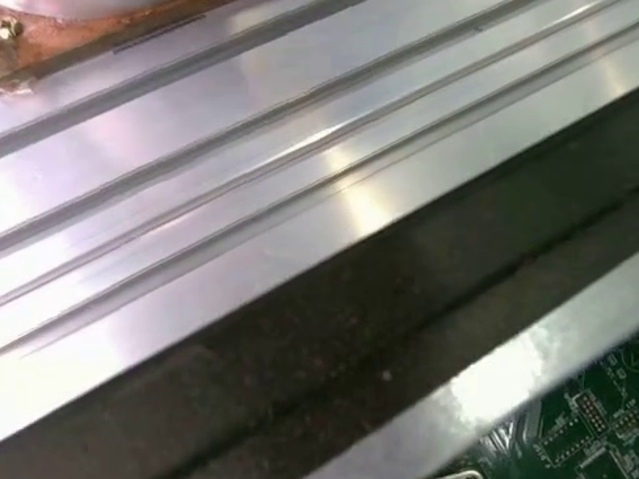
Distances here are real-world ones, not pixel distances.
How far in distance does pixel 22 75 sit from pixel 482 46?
208mm

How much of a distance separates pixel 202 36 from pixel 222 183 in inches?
2.81

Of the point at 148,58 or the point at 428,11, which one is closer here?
the point at 148,58

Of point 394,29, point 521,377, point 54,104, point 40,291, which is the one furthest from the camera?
point 394,29

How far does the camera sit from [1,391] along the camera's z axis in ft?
0.630

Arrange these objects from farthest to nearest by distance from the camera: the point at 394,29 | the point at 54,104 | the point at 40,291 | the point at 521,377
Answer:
the point at 394,29, the point at 54,104, the point at 40,291, the point at 521,377

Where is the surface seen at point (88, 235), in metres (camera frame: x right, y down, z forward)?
(-0.093, -0.001, 0.211)

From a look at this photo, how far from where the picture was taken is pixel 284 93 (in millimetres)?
238

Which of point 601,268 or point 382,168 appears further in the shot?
point 382,168

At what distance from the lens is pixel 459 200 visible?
0.141ft

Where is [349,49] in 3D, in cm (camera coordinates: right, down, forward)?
(1.4, -8.9, 24.8)

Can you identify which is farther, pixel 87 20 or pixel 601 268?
pixel 87 20

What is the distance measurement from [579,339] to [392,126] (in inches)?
8.14

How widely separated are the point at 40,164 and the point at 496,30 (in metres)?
0.220

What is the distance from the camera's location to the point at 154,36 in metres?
0.237

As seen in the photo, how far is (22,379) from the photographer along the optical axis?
0.194 metres

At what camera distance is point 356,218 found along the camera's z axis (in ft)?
0.743

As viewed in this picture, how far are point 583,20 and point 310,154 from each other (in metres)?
0.163

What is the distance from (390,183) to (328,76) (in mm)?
58

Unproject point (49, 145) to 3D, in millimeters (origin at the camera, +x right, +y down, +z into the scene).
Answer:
(-113, -39, 220)

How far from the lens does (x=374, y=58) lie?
0.815 feet

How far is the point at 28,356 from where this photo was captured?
197mm

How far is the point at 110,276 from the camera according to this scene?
208 millimetres
